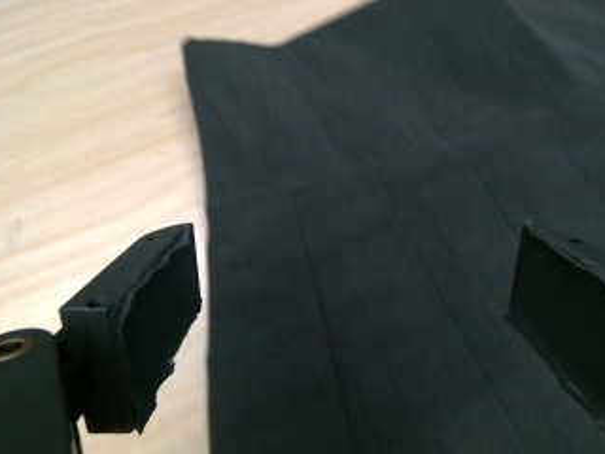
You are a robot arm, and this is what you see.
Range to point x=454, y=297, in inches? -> That's 7.4 inches.
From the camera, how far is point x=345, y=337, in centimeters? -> Maybe 18.4 centimeters.
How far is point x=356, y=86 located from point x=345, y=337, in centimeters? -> roughly 15.8 centimeters
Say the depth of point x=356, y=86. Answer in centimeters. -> Somewhere near 25.8 centimeters.
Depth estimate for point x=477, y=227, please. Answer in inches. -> It's about 8.1 inches away.
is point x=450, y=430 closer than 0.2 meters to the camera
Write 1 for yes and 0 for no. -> 1
